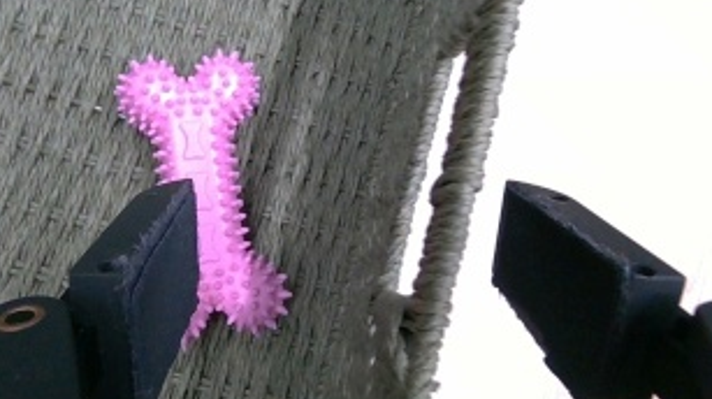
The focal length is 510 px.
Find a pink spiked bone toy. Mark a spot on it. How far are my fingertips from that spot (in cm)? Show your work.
Where the fingertips would meet: pixel (346, 216), depth: about 11.4 cm
Pink spiked bone toy: pixel (189, 110), depth: about 20.1 cm
Forward = object depth - fingertip depth = 20.1 - 11.4 = 8.7 cm
Right of the fingertips: about -5.6 cm
Down from the fingertips: about -3.7 cm
Total distance = sqrt(forward^2 + right^2 + down^2) = sqrt(8.7^2 + (-5.6)^2 + (-3.7)^2) = 11.0 cm
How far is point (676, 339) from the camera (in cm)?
6.8
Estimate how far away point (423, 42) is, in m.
0.21
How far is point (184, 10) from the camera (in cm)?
23.5
